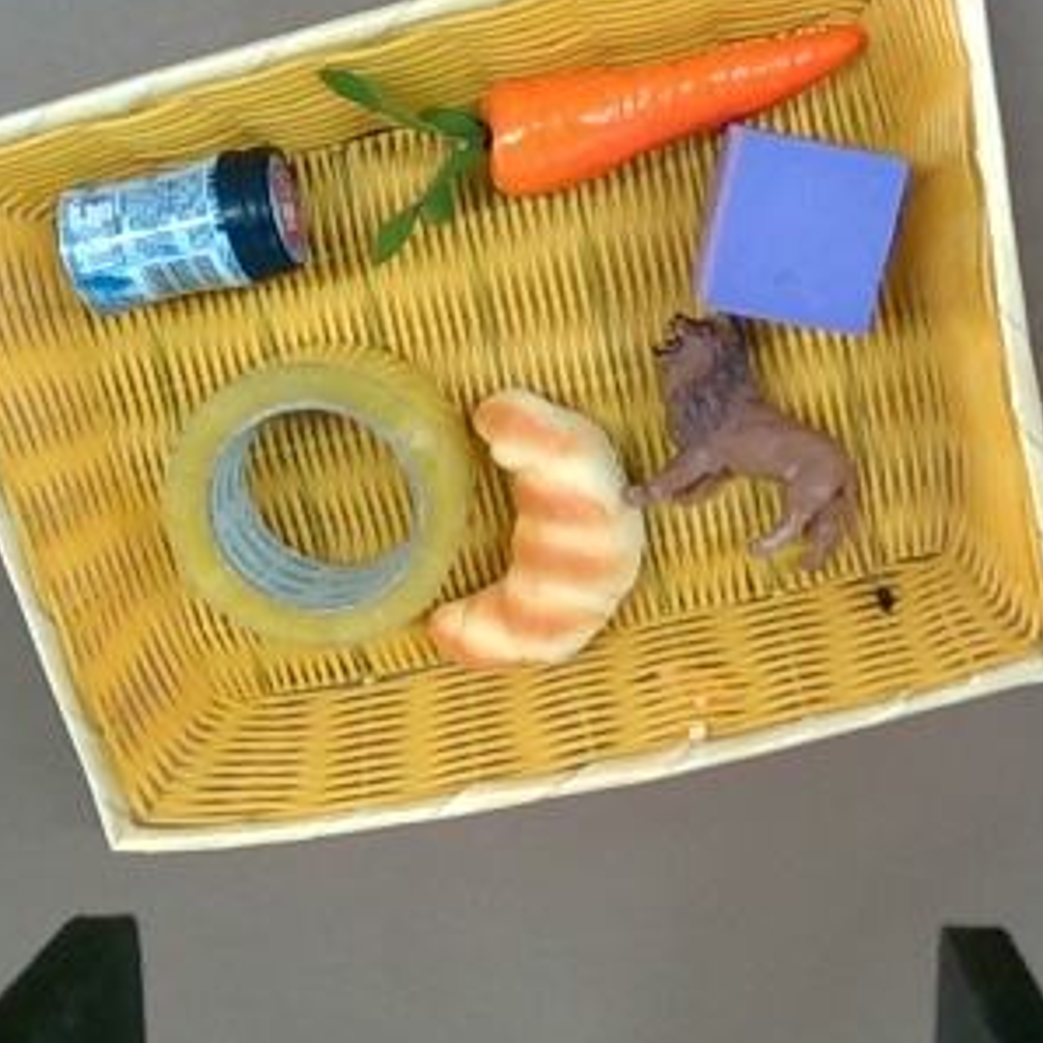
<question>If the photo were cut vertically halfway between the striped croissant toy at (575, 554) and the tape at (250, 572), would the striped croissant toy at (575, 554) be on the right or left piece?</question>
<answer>right</answer>
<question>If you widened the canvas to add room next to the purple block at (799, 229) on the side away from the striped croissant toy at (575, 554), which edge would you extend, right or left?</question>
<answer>right</answer>
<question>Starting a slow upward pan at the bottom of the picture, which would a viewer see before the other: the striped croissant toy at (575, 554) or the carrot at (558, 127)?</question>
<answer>the striped croissant toy</answer>
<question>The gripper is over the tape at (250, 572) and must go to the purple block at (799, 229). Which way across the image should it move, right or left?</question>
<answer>right</answer>
